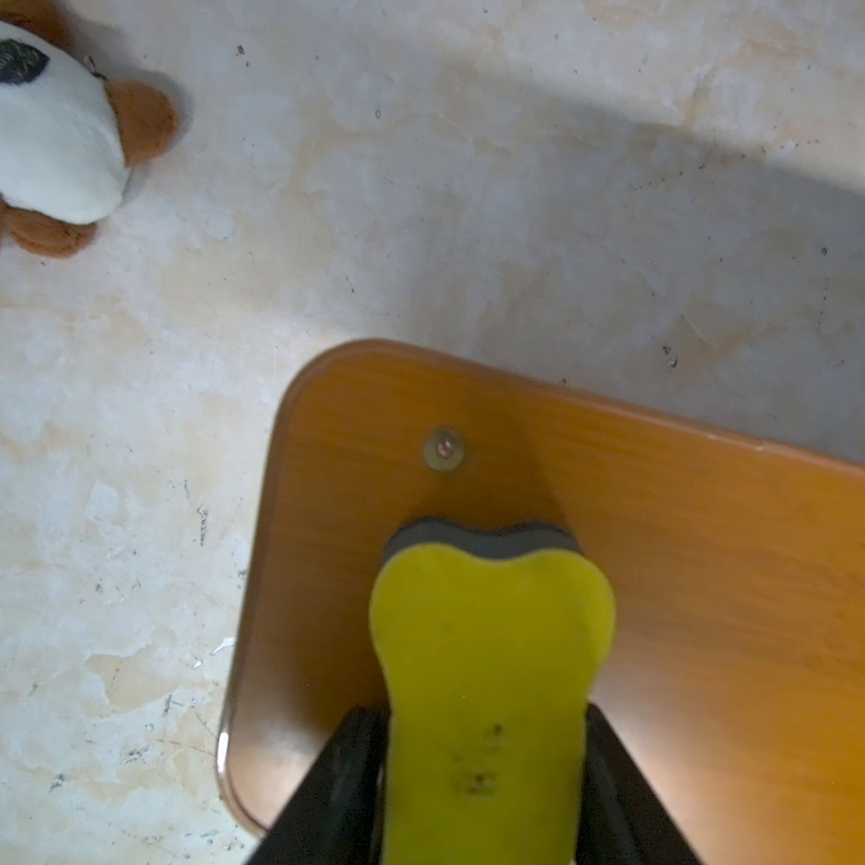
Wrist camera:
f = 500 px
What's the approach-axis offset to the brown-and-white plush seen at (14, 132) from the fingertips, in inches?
5.7in.
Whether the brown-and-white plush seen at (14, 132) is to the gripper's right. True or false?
False.
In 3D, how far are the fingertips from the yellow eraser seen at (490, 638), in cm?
3.2cm.
